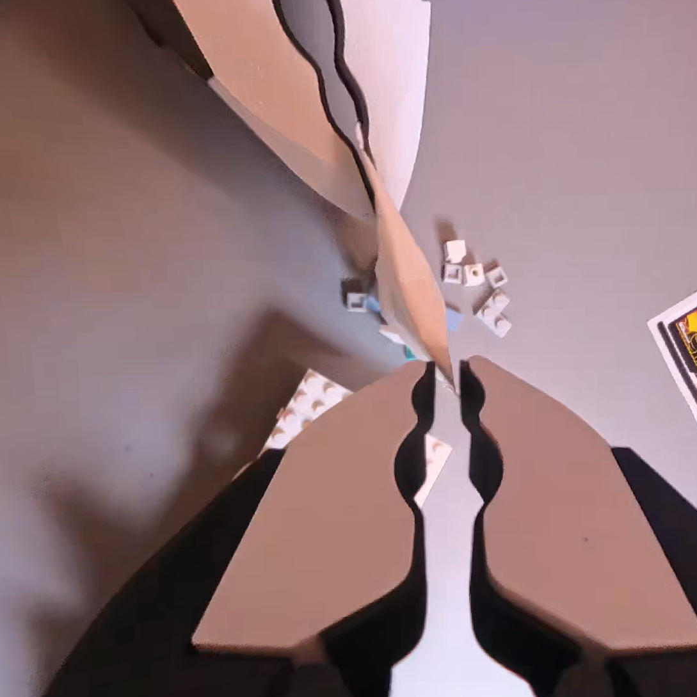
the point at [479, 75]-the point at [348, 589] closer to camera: point at [348, 589]
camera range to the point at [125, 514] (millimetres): 216
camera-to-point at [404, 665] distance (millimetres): 211
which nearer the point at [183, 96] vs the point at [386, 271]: point at [386, 271]
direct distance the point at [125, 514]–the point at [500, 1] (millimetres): 277
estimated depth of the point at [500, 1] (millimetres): 247
